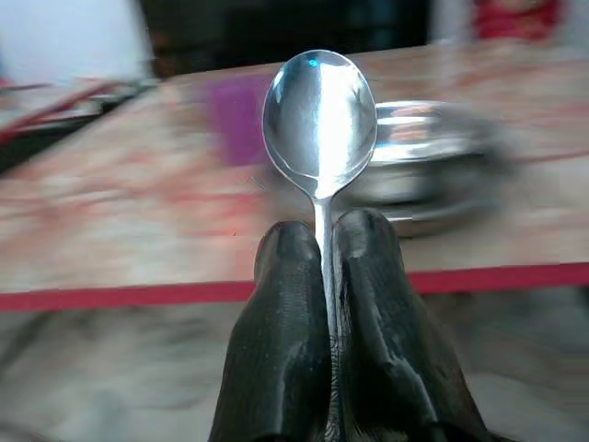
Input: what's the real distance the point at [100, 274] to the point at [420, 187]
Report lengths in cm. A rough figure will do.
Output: 24 cm
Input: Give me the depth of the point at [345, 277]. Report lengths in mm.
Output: The point at [345, 277] sits about 74 mm away.
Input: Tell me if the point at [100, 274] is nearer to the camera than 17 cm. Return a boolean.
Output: False
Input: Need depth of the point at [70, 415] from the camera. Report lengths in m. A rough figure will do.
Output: Somewhere near 0.89 m.
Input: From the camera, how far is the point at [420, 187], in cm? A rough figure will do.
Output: It's 26 cm away.
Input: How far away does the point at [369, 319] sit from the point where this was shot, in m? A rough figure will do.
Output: It's 0.06 m away.
